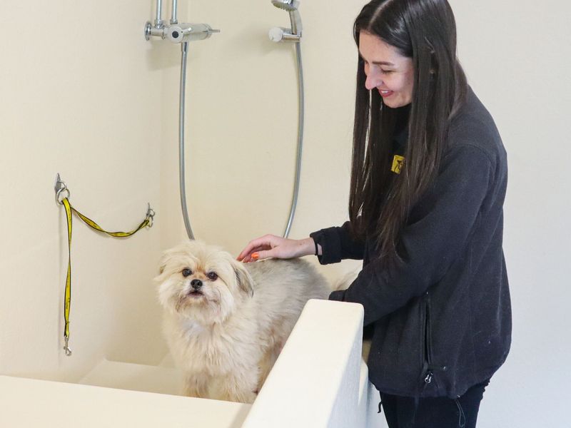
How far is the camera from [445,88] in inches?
48.6

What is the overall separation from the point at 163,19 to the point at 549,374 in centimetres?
180

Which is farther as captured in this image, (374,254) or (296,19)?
(296,19)

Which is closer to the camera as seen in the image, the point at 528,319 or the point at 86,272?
the point at 86,272

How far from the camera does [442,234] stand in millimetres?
1218

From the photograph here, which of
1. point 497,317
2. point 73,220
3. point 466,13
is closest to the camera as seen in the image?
point 497,317

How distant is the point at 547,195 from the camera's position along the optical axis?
2209 mm

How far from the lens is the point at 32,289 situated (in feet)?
5.08

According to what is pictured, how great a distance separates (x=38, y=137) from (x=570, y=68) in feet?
5.25

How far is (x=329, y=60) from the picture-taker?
2252mm

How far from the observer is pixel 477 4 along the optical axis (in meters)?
2.09

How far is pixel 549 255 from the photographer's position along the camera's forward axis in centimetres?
225

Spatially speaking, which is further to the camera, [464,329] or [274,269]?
[274,269]

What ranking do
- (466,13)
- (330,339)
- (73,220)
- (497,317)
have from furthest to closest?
(466,13) > (73,220) > (497,317) > (330,339)

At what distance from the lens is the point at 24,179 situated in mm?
1466

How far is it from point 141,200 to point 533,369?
1490 mm

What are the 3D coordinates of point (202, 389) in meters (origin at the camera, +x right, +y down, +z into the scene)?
(-0.23, 0.47, 1.80)

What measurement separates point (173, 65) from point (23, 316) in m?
1.08

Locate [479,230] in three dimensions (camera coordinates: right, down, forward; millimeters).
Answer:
(374, 32, 1276)

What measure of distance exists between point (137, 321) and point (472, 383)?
125 cm

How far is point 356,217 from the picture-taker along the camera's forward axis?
1.59m

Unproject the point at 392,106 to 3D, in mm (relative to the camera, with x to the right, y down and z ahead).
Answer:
(223, -223, 1378)

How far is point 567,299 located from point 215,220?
4.17 ft
